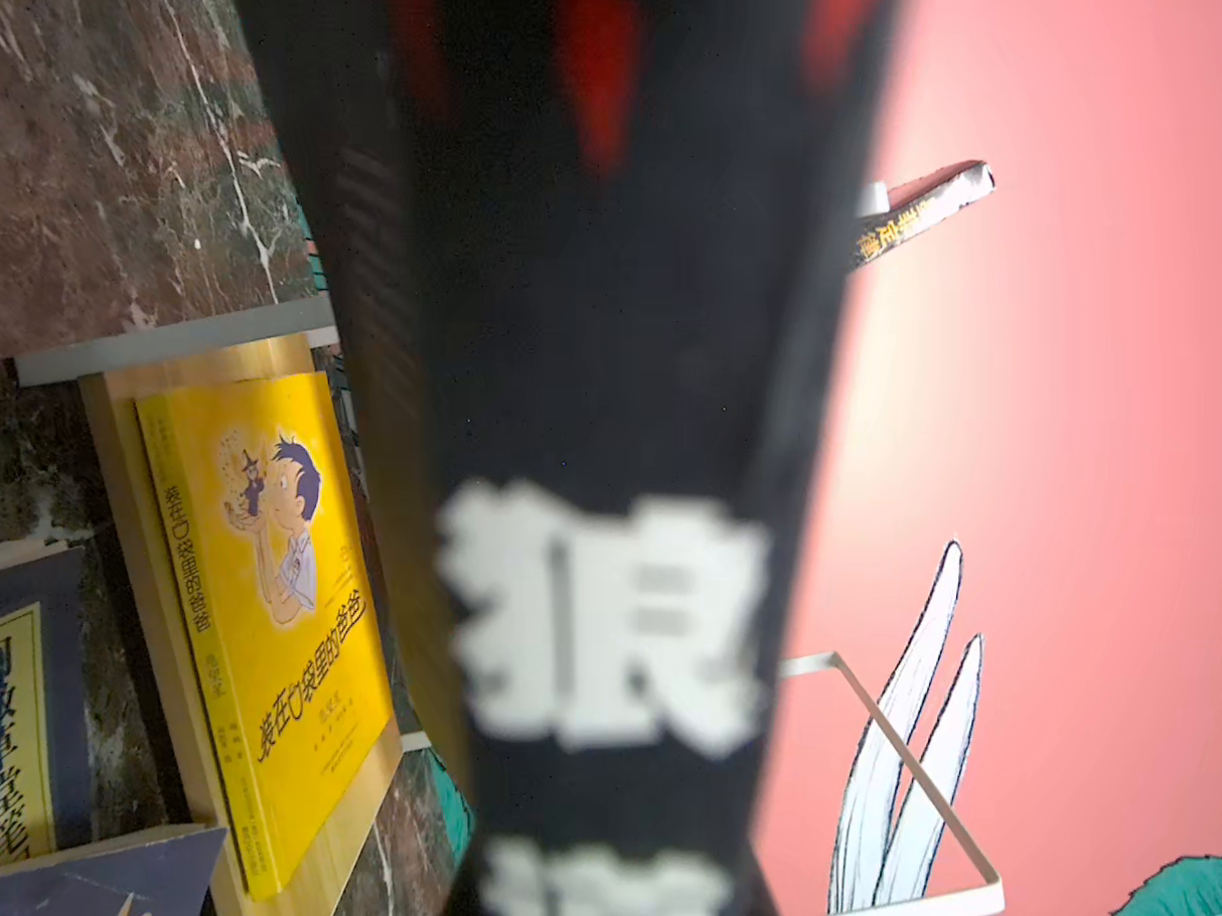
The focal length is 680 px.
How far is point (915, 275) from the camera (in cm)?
63.5
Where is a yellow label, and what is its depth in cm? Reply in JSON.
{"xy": [27, 821], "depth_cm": 22.0}
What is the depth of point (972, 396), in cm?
65.0
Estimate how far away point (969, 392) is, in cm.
65.0
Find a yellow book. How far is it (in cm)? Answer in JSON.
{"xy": [242, 444], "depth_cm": 33.2}
